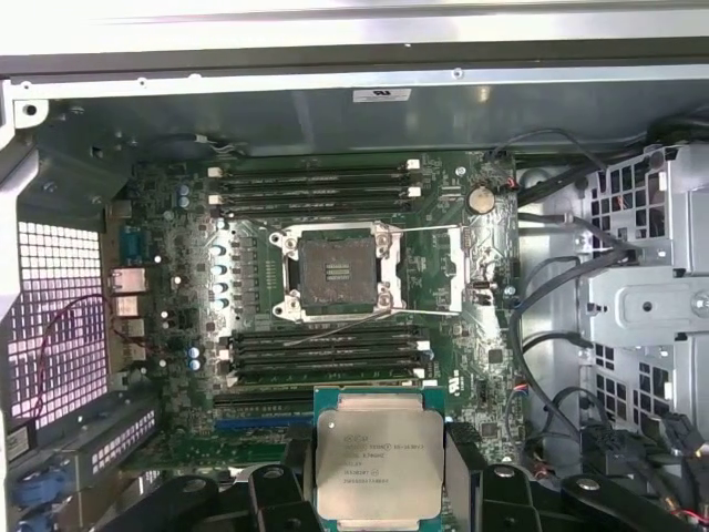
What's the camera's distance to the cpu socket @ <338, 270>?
34.1 cm
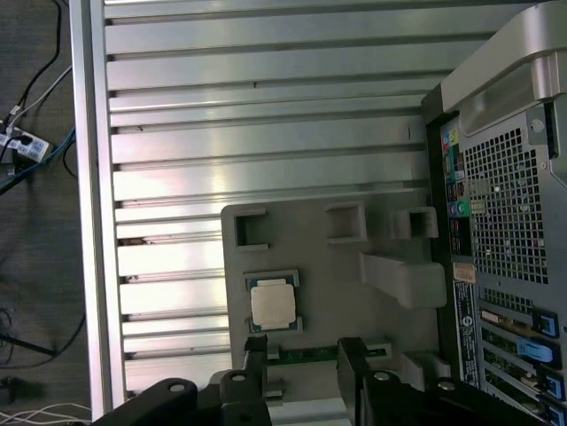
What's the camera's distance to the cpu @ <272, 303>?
34.7 cm
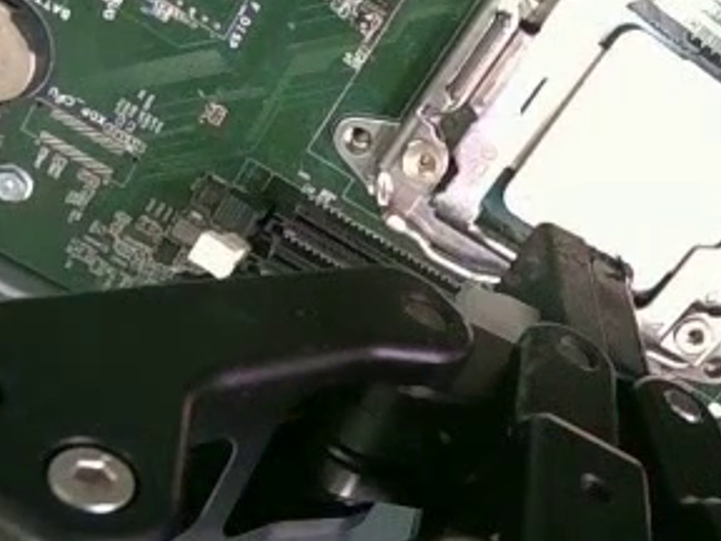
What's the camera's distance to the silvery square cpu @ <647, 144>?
18.9 cm
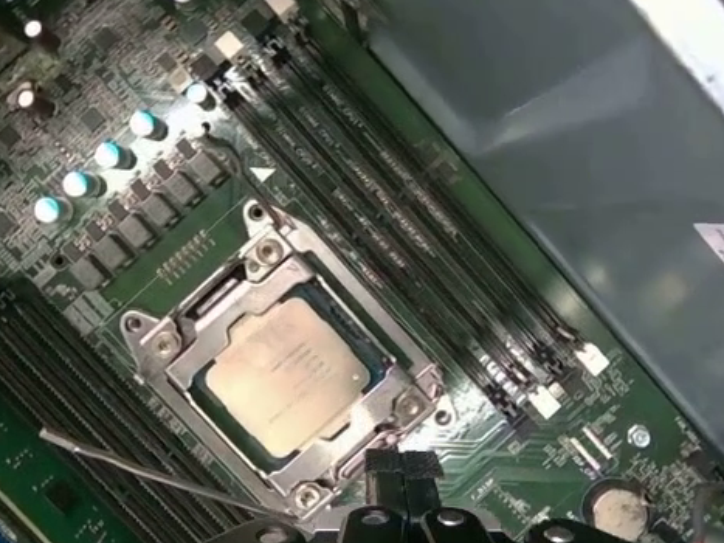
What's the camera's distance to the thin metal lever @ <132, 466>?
20.8 cm
